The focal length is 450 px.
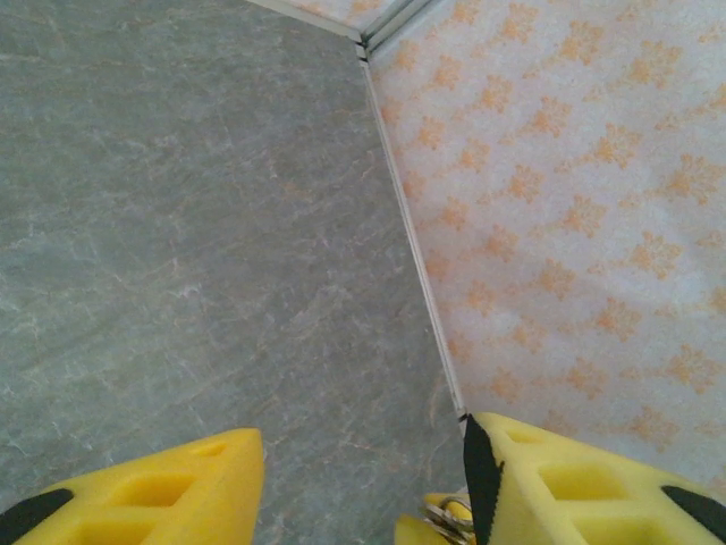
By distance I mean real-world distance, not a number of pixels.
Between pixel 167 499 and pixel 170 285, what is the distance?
14.74 inches

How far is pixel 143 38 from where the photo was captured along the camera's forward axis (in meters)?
0.464

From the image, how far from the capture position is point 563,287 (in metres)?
0.619

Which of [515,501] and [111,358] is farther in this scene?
[111,358]

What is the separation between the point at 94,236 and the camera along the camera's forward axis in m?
0.383

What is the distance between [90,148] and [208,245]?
5.31 inches

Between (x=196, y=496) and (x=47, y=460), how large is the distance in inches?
13.55

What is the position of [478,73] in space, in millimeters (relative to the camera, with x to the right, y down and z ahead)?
(182, -302, 669)

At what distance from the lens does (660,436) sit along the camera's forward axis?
1.823ft

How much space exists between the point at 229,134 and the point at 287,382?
0.285 meters

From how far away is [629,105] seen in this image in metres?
0.539

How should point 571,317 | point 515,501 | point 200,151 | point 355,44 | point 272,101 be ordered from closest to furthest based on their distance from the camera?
point 515,501 < point 200,151 < point 272,101 < point 571,317 < point 355,44

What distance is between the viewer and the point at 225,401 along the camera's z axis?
42.5 centimetres

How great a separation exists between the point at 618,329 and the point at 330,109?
49.1 cm

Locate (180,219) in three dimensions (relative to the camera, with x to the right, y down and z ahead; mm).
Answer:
(-175, -53, 441)

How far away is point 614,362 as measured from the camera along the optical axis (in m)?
0.584

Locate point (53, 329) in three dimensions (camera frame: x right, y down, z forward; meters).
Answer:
(-0.238, 0.044, 0.346)

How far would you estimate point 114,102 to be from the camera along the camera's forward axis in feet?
1.393

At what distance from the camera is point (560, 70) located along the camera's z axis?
0.588 m

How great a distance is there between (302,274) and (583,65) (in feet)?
1.469

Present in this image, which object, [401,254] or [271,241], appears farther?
[401,254]

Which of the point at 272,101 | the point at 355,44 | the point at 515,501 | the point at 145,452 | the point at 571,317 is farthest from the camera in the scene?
the point at 355,44

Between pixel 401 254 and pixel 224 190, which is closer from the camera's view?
pixel 224 190
